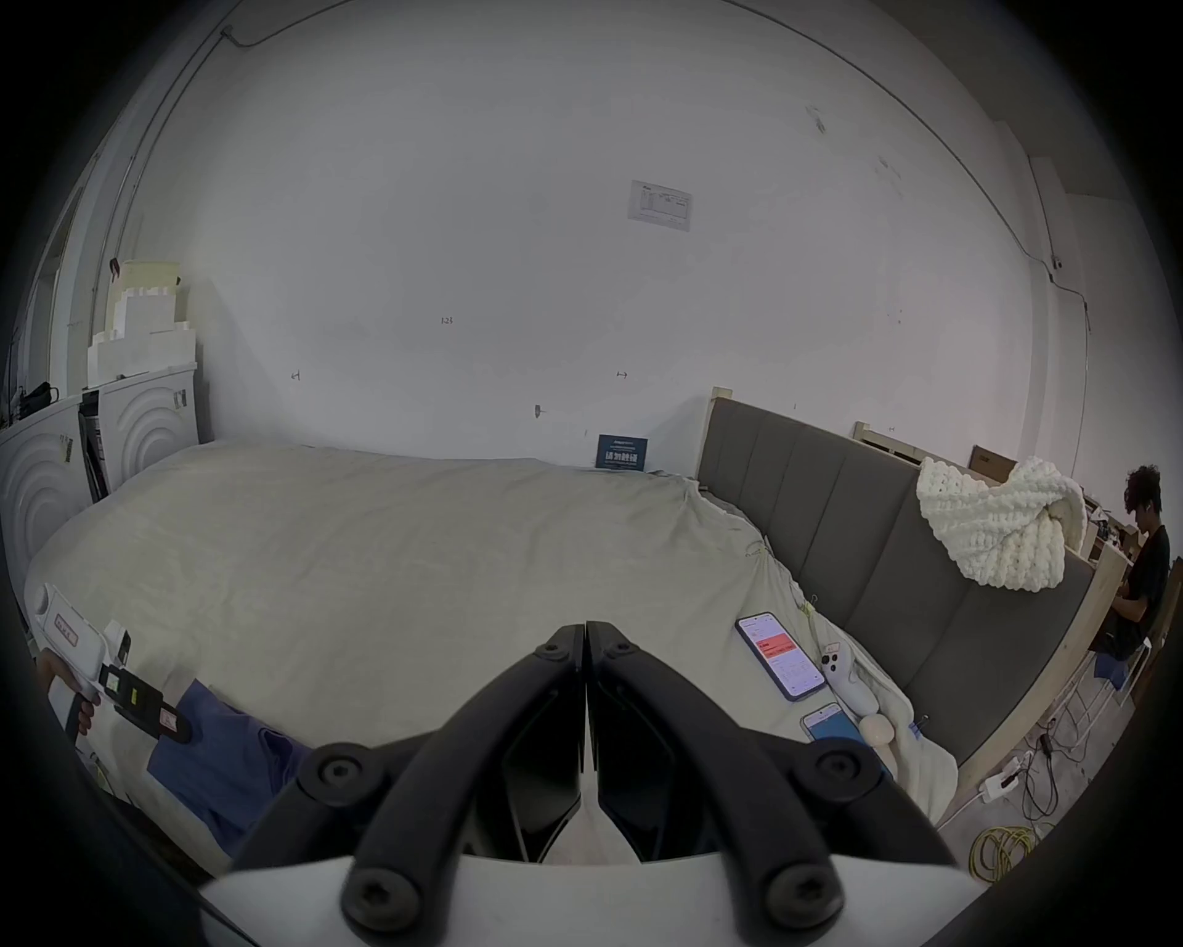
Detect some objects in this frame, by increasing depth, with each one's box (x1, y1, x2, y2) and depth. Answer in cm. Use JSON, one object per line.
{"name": "smartphone", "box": [802, 702, 866, 745], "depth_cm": 31.1}
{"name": "white game controller", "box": [821, 641, 880, 718], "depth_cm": 36.3}
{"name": "smartphone", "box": [736, 612, 826, 701], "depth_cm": 39.1}
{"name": "dark blue sign card", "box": [595, 435, 648, 471], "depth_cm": 125.1}

